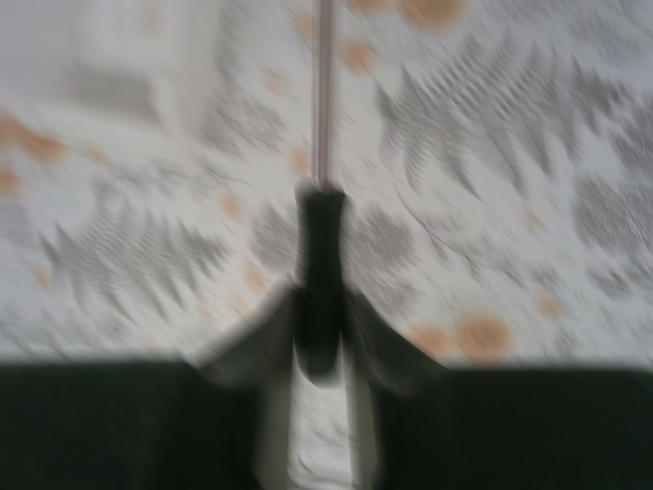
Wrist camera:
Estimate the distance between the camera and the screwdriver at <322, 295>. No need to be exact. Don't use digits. Thirteen centimetres.
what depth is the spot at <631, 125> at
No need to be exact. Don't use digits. Twenty-five centimetres.
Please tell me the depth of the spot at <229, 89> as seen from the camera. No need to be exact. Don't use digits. Twenty-seven centimetres.
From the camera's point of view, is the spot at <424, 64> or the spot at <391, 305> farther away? The spot at <391, 305>.
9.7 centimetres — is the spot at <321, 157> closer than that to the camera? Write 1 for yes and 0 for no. 0
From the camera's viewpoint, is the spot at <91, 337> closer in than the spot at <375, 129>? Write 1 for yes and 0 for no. 0
